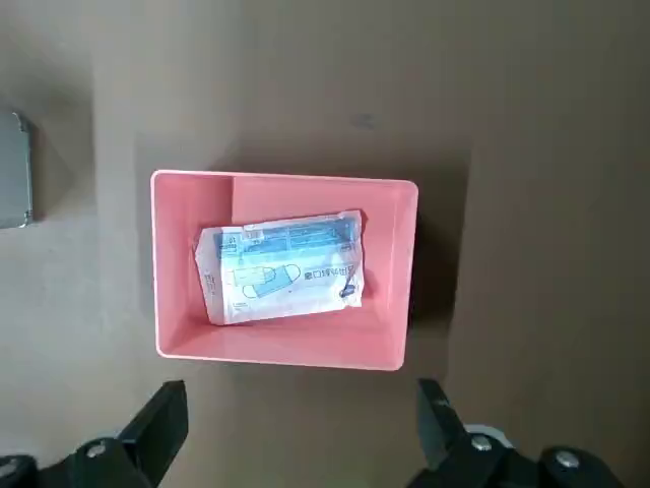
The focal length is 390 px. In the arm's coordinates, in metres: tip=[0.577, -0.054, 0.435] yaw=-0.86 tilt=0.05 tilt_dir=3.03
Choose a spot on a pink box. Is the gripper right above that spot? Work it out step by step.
Pink box: at (364, 338)
Spot straight below the gripper: (332, 241)
Offset right in the picture ≈ 0.046 m
Offset up in the picture ≈ -0.144 m
Picture right, in the arm's axes = (cos(yaw), sin(yaw)) = (cos(-0.86), sin(-0.86)) = (0.652, -0.758)
Picture up, in the arm's axes = (-sin(yaw), cos(yaw)) = (0.758, 0.652)
Move = offset right × picture right + offset up × picture up = 0.046 × (0.652, -0.758) + (-0.144) × (0.758, 0.652) = (-0.079, -0.129) m
New position = tip + move = (0.577, -0.054) + (-0.079, -0.129) = (0.498, -0.183) m
Distance to move = √((-0.079)² + (-0.129)²) = 0.151 m
Lined up (within 0.02 m)? 0.151 ≥ 0.02, so no
